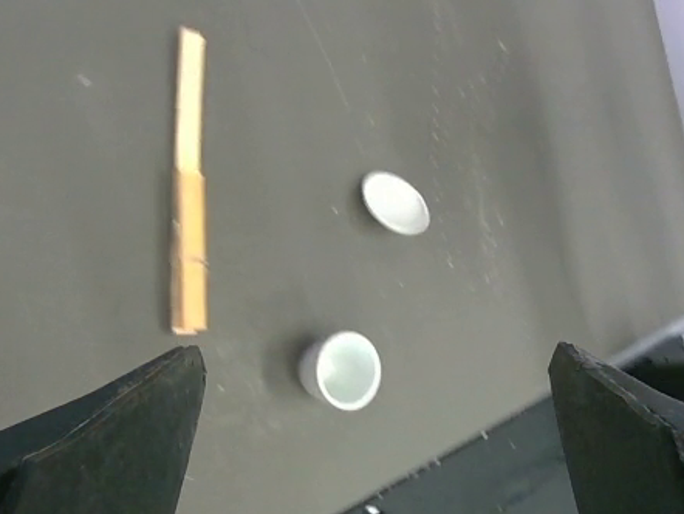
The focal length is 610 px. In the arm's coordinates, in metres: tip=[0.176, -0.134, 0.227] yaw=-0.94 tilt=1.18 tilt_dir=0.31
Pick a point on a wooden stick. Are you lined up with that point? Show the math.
Wooden stick: at (188, 293)
Where the gripper would land if lowered straight down: (131, 382)
Error right in the image ≈ 0.021 m
Error up in the image ≈ 0.048 m
Image right, in the arm's axes = (cos(yaw), sin(yaw)) = (cos(-0.94), sin(-0.94)) = (0.590, -0.808)
Image up, in the arm's axes = (-sin(yaw), cos(yaw)) = (0.808, 0.590)
Move = error right × image right + error up × image up = 0.021 × (0.590, -0.808) + 0.048 × (0.808, 0.590) = (0.051, 0.011) m
New position = tip + move = (0.176, -0.134) + (0.051, 0.011) = (0.227, -0.123) m
Distance to move = √(0.051² + 0.011²) = 0.052 m
Lined up (within 0.02 m)? 0.052 ≥ 0.02, so no
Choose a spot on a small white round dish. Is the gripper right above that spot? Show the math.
Small white round dish: at (395, 203)
Where the gripper would land if lowered straight down: (131, 382)
Error right in the image ≈ 0.171 m
Error up in the image ≈ 0.130 m
Image right, in the arm's axes = (cos(yaw), sin(yaw)) = (cos(-0.94), sin(-0.94)) = (0.590, -0.808)
Image up, in the arm's axes = (-sin(yaw), cos(yaw)) = (0.808, 0.590)
Move = error right × image right + error up × image up = 0.171 × (0.590, -0.808) + 0.130 × (0.808, 0.590) = (0.206, -0.061) m
New position = tip + move = (0.176, -0.134) + (0.206, -0.061) = (0.382, -0.195) m
Distance to move = √(0.206² + (-0.061)²) = 0.215 m
Lined up (within 0.02 m)? 0.215 ≥ 0.02, so no
